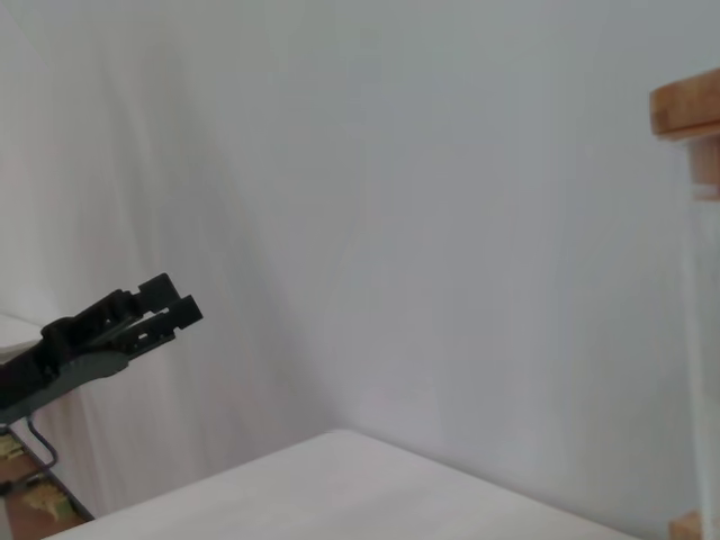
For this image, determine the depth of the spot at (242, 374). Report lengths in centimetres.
104.4
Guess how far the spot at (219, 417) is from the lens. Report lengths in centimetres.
114.0
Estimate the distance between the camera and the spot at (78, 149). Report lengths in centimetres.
143.0
